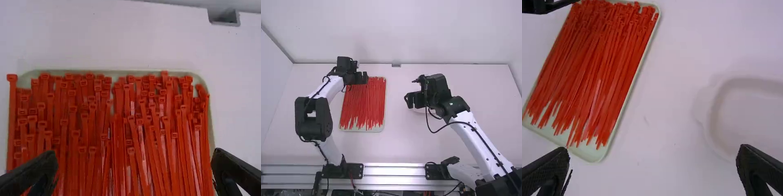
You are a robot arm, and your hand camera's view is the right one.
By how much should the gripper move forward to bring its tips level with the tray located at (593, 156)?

Roughly 19.7cm.

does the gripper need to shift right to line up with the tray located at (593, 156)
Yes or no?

No

